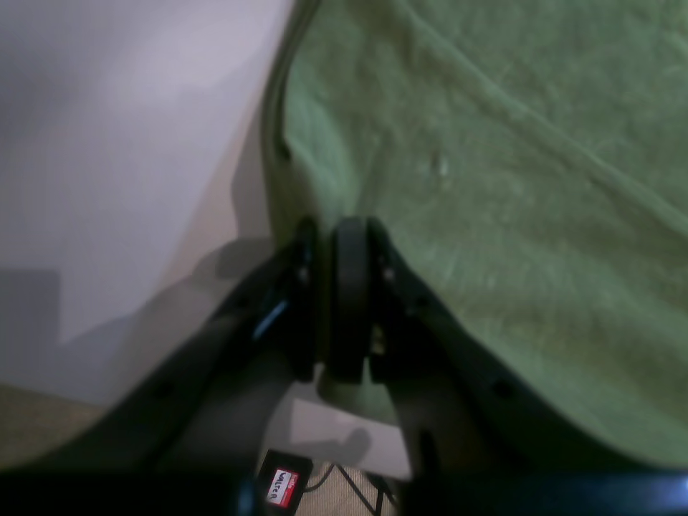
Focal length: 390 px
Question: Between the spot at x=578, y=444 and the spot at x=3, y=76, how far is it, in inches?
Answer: About 6.1 in.

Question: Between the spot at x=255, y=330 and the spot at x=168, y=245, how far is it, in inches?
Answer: About 2.3 in.

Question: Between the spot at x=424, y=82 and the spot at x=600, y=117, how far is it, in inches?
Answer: About 2.9 in.

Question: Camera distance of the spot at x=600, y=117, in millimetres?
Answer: Approximately 151 mm.

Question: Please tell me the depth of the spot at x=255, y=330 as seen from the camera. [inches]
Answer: Estimated at 2.9 in.

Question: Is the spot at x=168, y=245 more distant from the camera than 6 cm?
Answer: yes

